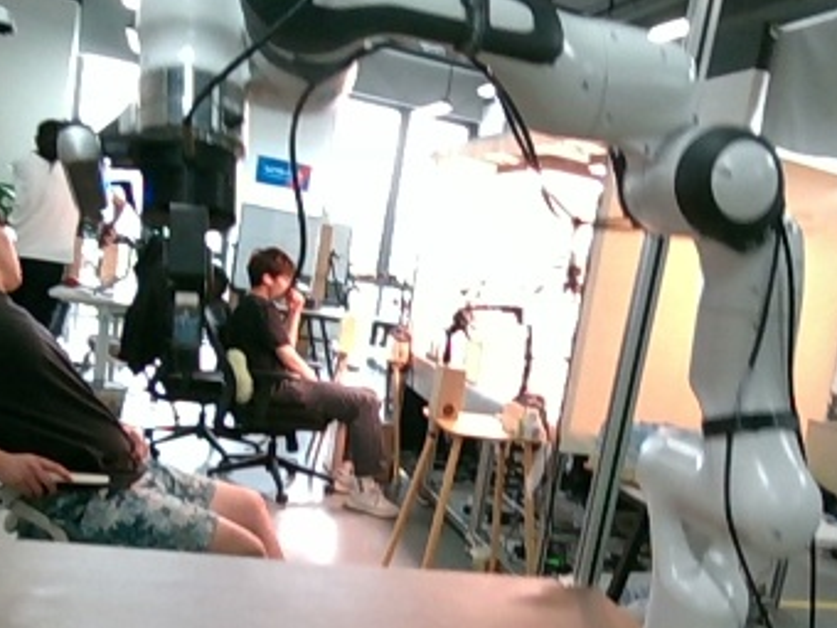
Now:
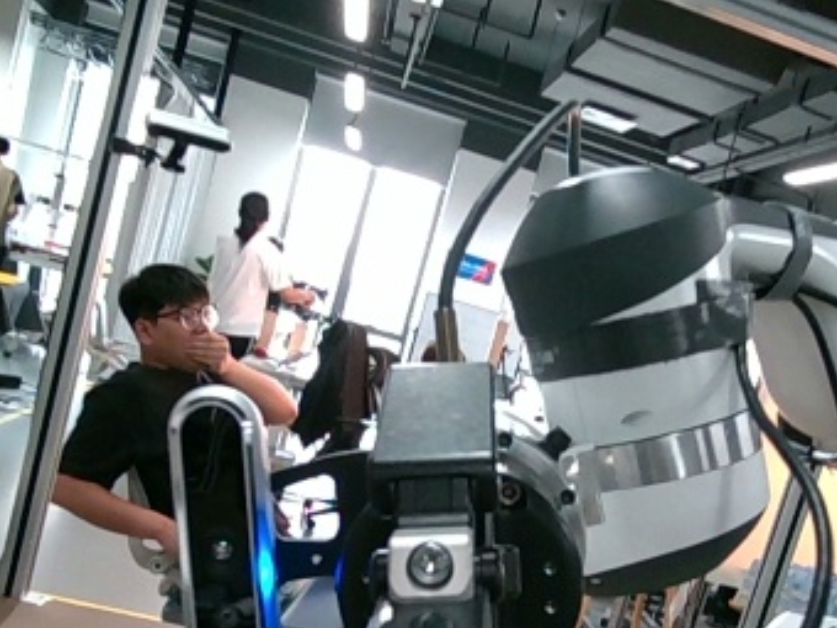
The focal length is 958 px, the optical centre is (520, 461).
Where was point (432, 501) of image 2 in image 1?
moved
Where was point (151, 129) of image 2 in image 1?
out of view
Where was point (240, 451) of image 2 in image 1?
moved
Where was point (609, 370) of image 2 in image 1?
moved
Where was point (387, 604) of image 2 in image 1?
moved
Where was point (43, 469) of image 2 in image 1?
out of view
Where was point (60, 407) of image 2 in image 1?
out of view
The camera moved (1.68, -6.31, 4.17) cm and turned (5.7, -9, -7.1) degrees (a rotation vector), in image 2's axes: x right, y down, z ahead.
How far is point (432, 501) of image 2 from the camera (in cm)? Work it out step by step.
Same point in image 1: it moved, so can't triangulate
Depth ≈ 21.8 cm
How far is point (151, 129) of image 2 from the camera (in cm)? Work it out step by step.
Same point in image 1: out of view, so can't triangulate
Depth ≈ 135.8 cm
